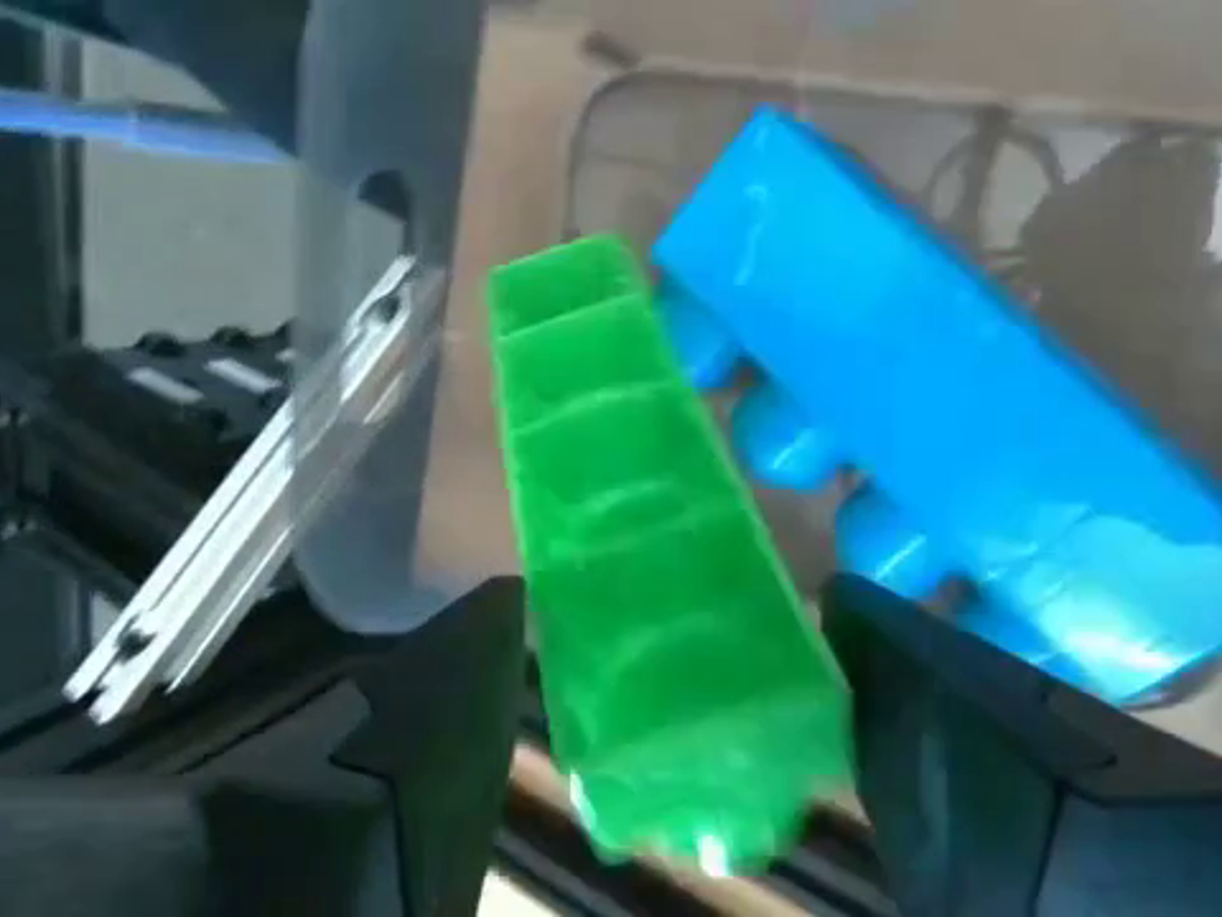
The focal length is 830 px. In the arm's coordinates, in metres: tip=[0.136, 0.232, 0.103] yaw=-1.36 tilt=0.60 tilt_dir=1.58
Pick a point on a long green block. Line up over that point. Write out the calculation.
Long green block: pixel (655, 587)
Going straight down, the gripper lands at: (676, 605)
Gap right in the image ≈ 0.001 m
Gap up in the image ≈ 0.006 m
Image right, in the arm's axes = (cos(yaw), sin(yaw)) = (cos(-1.36), sin(-1.36)) = (0.209, -0.978)
Image up, in the arm's axes = (-sin(yaw), cos(yaw)) = (0.978, 0.209)
Move = gap right × image right + gap up × image up = 0.001 × (0.209, -0.978) + 0.006 × (0.978, 0.209) = (0.006, 0.000) m
Target = tip + move = (0.136, 0.232) + (0.006, 0.000) = (0.142, 0.232) m
Length of the move = √(0.006² + 0.000²) = 0.006 m
Lined up already (within 0.02 m)? 0.006 < 0.02, so yes
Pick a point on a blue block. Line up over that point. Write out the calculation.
Blue block: pixel (973, 513)
Going straight down, the gripper lands at: (676, 605)
Gap right in the image ≈ 0.025 m
Gap up in the image ≈ 0.000 m
Image right, in the arm's axes = (cos(yaw), sin(yaw)) = (cos(-1.36), sin(-1.36)) = (0.209, -0.978)
Image up, in the arm's axes = (-sin(yaw), cos(yaw)) = (0.978, 0.209)
Move = gap right × image right + gap up × image up = 0.025 × (0.209, -0.978) + 0.000 × (0.978, 0.209) = (0.005, -0.024) m
Target = tip + move = (0.136, 0.232) + (0.005, -0.024) = (0.141, 0.208) m
Length of the move = √(0.005² + (-0.024)²) = 0.025 m
Lined up already (within 0.02 m)? 0.025 ≥ 0.02, so no
